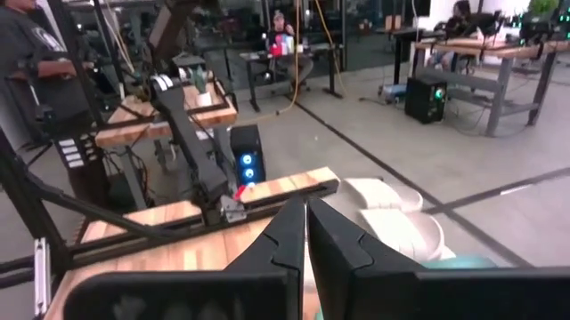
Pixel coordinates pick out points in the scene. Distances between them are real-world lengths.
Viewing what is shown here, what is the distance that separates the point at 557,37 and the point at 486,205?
1.955m

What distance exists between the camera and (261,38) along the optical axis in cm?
458.1

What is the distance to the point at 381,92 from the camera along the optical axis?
14.805 ft

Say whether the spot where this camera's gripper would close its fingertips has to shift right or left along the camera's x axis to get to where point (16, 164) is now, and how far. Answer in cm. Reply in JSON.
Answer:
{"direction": "left", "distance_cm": 53.4}

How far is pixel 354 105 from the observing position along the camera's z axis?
4.282 metres

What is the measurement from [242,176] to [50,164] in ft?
8.450

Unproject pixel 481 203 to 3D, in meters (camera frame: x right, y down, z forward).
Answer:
(1.435, 0.334, 2.084)

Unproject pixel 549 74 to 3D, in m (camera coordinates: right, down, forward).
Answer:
(2.650, -0.827, 2.867)

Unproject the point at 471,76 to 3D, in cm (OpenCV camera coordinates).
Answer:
(201.1, -86.8, 307.3)

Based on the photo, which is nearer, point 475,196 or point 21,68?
point 21,68

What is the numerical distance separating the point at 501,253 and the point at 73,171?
100.19 inches

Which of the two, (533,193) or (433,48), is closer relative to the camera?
(533,193)

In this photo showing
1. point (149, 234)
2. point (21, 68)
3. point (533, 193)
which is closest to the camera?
point (149, 234)

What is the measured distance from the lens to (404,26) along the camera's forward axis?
3.978 metres

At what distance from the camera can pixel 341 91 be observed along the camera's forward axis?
4.895 metres

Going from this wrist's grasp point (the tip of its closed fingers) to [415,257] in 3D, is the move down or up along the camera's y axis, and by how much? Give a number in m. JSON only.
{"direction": "down", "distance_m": 0.117}

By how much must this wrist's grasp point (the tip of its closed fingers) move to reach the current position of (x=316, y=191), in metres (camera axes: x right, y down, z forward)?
(0.088, 0.084, 0.758)

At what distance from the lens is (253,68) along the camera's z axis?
4.693 m

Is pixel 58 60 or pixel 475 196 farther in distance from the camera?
pixel 475 196

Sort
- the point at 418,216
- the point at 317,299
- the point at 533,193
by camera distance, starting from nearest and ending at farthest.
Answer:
the point at 418,216, the point at 317,299, the point at 533,193

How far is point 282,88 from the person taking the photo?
490.3 centimetres

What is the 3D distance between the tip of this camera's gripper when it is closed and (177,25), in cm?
57.3

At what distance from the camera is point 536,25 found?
2.736m

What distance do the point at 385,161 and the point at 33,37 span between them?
8.869 feet

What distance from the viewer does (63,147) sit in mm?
1584

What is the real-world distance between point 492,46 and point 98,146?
11.537 feet

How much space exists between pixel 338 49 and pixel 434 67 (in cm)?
172.1
